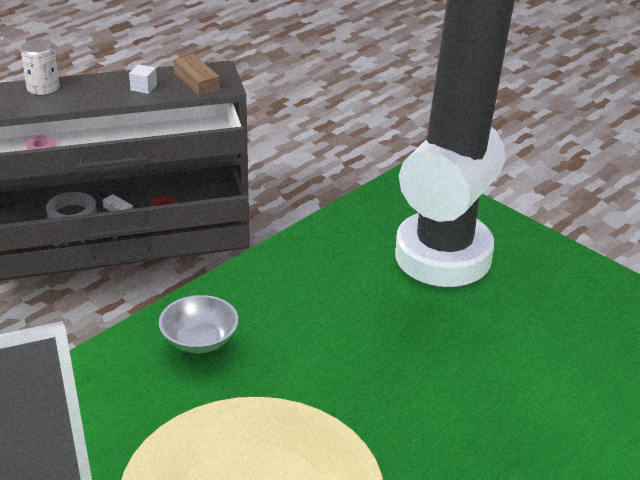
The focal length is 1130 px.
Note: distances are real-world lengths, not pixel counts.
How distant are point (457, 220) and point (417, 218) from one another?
0.086 m

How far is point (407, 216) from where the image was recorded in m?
1.394

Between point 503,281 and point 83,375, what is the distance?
48.0 cm

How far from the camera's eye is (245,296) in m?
1.263

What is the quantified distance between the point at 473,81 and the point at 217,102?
5.020 feet

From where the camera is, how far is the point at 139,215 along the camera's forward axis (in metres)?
2.577

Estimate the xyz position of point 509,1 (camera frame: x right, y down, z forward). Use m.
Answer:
(0.185, -0.232, 1.104)

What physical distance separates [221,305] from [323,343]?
11.7 centimetres

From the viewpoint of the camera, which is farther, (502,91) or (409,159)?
(502,91)

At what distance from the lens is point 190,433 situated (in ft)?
3.531

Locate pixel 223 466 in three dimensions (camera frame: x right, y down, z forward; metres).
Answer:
(-0.090, 0.211, 1.055)

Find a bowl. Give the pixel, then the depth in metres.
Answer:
[198,323], 1.218 metres

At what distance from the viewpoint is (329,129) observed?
336.7 cm

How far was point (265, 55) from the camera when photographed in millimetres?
3740

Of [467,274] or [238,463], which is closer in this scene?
[238,463]

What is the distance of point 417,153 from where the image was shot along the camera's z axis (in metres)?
1.207

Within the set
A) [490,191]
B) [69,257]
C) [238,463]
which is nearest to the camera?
[238,463]

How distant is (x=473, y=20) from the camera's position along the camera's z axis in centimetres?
110.6
